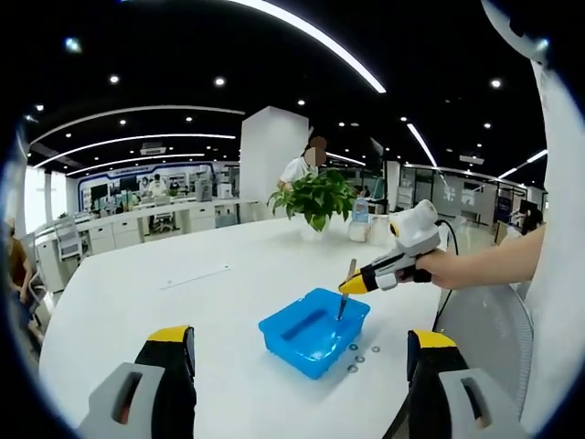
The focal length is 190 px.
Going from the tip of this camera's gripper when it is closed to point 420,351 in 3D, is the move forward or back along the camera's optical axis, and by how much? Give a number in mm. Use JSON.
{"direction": "back", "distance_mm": 47}

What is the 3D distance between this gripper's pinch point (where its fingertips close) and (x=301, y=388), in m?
0.179

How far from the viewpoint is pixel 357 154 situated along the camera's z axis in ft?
16.295

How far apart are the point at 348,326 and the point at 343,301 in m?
0.063

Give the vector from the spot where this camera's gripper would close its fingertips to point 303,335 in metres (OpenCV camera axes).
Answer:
(-0.005, 0.119, 0.201)

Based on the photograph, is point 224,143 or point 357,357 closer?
point 357,357

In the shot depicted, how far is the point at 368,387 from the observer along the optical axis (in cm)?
20.3

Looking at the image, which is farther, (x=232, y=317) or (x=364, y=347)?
(x=232, y=317)

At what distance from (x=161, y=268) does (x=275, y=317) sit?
19.98 inches

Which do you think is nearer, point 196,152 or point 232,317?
point 232,317

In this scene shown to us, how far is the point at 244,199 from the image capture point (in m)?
3.053

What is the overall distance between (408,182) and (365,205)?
16.785ft

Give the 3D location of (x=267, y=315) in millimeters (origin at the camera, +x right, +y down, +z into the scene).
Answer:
(-76, 164, 372)

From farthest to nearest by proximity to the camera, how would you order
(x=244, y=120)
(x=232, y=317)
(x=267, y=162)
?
(x=244, y=120), (x=267, y=162), (x=232, y=317)

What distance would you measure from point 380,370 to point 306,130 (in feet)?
12.669

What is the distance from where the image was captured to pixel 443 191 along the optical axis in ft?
13.806

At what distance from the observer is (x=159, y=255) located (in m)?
0.637

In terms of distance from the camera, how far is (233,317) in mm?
356

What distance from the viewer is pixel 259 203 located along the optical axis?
325.2cm

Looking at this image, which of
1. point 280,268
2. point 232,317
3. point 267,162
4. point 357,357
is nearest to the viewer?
point 357,357

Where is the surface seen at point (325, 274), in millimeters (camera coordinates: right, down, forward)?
(66, 113, 568)

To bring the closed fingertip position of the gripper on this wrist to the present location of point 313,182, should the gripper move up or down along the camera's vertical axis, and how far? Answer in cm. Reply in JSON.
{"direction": "up", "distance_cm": 30.1}

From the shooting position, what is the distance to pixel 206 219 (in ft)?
8.116

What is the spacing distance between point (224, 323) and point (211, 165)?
21.038ft

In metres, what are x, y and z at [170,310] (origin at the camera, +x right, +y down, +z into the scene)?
(-0.306, 0.168, 0.341)

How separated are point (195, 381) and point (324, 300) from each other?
292 mm

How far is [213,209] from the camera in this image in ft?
8.293
